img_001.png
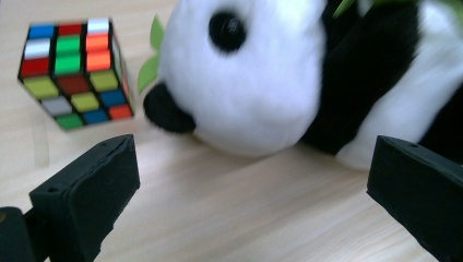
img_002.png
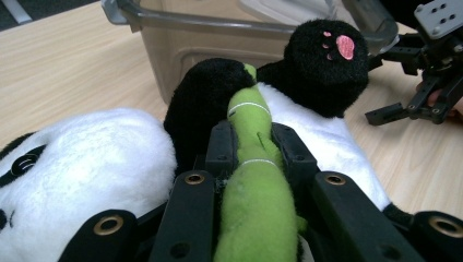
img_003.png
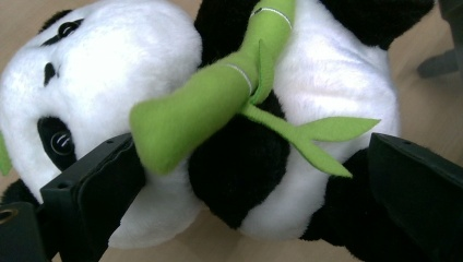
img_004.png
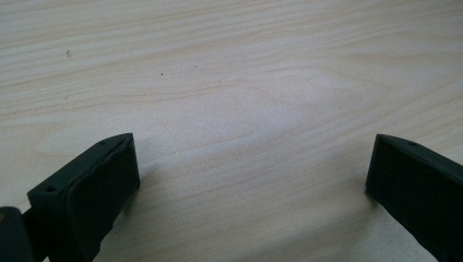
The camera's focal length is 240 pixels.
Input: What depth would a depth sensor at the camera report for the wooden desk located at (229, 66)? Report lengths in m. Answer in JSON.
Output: {"value_m": 0.123}
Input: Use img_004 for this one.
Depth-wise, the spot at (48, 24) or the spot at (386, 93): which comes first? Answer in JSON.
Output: {"value": "spot at (386, 93)"}
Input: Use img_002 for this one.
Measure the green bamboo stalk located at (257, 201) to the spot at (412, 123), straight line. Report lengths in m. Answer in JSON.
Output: {"value_m": 0.354}
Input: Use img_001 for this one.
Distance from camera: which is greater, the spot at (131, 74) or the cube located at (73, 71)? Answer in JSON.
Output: {"value": "spot at (131, 74)"}
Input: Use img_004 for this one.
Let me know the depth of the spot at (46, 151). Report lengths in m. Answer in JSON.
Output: {"value_m": 0.103}
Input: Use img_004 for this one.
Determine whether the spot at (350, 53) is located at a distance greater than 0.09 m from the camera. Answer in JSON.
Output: {"value": true}
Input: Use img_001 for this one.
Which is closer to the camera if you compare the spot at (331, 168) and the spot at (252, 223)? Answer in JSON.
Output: {"value": "spot at (252, 223)"}
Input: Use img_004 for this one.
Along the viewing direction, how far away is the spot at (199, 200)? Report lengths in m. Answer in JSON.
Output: {"value_m": 0.093}
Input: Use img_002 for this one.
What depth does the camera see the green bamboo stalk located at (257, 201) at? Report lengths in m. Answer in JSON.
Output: {"value_m": 0.063}
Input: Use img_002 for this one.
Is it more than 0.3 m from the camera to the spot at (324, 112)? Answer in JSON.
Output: {"value": false}
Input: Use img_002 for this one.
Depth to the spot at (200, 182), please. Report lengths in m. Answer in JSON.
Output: {"value_m": 0.071}
